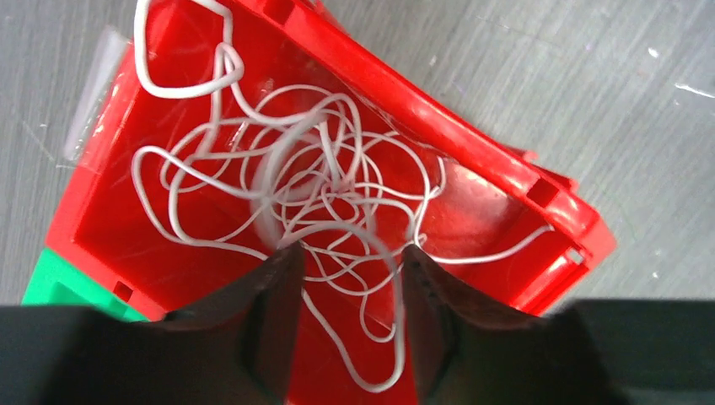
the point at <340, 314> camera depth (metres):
0.187
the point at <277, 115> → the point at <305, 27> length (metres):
0.088
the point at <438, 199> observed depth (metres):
0.180
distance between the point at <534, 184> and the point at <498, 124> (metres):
0.079
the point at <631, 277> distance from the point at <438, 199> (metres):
0.103
